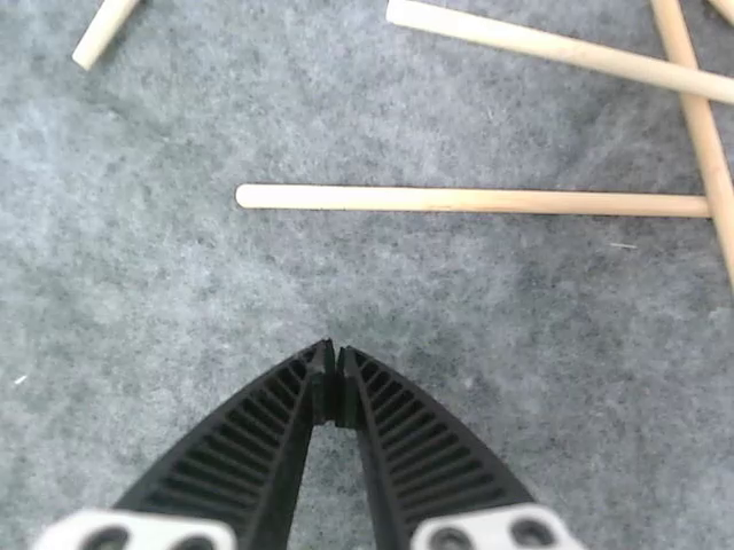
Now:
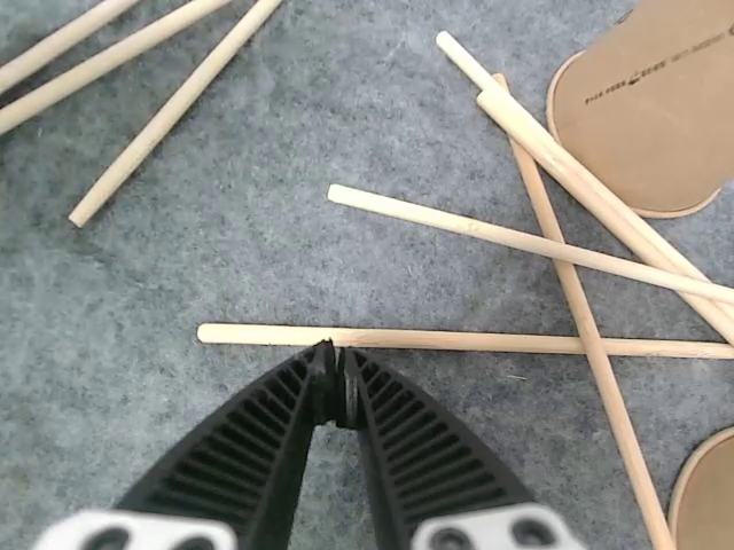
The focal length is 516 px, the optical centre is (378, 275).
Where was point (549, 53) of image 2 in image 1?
out of view
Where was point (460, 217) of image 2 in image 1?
[561, 38]
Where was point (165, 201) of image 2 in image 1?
[186, 33]
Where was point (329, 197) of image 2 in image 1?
[388, 19]
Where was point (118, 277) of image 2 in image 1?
[139, 131]
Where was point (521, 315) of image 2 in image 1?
[630, 170]
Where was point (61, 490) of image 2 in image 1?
[107, 369]
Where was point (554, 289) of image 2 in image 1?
[677, 135]
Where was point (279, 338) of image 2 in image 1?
[332, 202]
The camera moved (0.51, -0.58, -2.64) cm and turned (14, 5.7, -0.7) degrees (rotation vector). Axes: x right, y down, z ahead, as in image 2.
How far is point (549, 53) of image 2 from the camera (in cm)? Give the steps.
Same point in image 1: out of view, so can't triangulate
Estimated depth ≈ 20.4 cm
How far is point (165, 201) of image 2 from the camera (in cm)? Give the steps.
Same point in image 1: (186, 33)
Lens distortion: small
Without the rotation = (186, 33) rotated by (-14, -5.7, 0.7) degrees = (145, 165)
Disparity in y = 165 - 201 = -36 px
Pixels from centre = 165 - 275 = -110 px
Depth = (focal length · move down - pixels from centre · move ahead) / disparity = (516 · (-0.58) - (-110) · (-2.64)) / (-36) = (-299.28 - 290.4) / (-36) = -589.68 / (-36) = 16.4 cm
